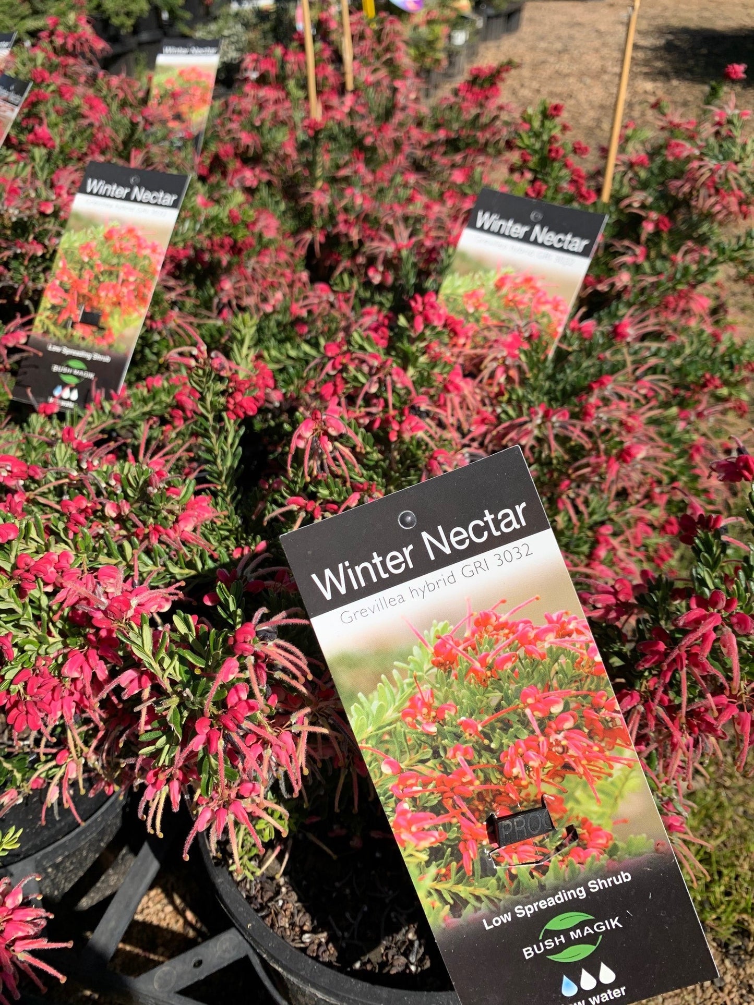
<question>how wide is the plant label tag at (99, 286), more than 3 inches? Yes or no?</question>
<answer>No.</answer>
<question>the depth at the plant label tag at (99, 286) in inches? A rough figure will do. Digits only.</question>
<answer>19</answer>
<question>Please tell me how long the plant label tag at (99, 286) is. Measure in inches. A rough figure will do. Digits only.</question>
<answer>5</answer>
